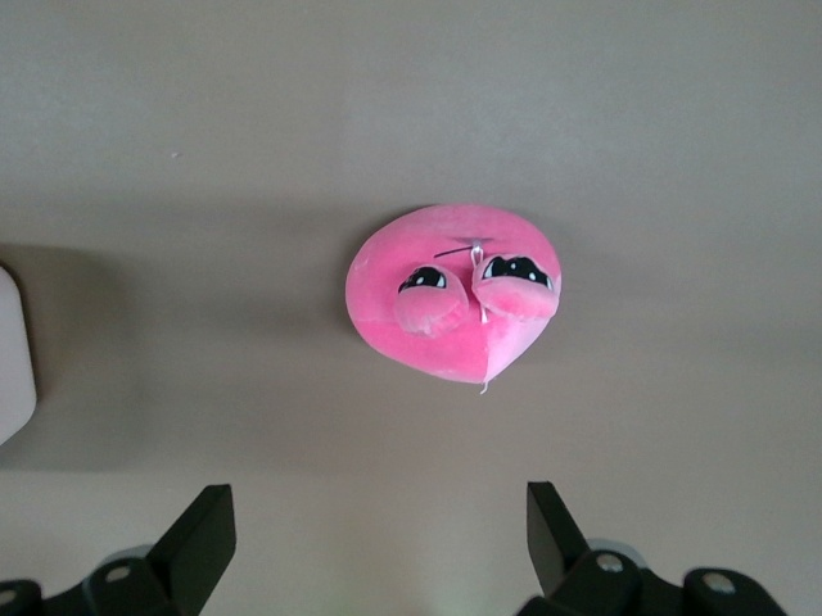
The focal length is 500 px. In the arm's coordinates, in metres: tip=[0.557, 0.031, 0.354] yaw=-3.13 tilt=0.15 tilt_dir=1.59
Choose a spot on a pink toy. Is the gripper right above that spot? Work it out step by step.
Pink toy: at (452, 288)
Going straight down, the gripper lands at: (395, 324)
Error right in the picture: about 0.039 m
Error up in the picture: about 0.028 m
Picture right, in the arm's axes = (cos(yaw), sin(yaw)) = (cos(-3.13), sin(-3.13)) = (-1.000, -0.012)
Picture up, in the arm's axes = (-sin(yaw), cos(yaw)) = (0.012, -1.000)
Move = error right * picture right + error up * picture up = 0.039 * (-1.000, -0.012) + 0.028 * (0.012, -1.000) = (-0.039, -0.028) m
Target = tip + move = (0.557, 0.031) + (-0.039, -0.028) = (0.518, 0.003) m
Distance to move = sqrt((-0.039)^2 + (-0.028)^2) = 0.048 m
Lined up (within 0.02 m)? 0.048 >= 0.02, so no
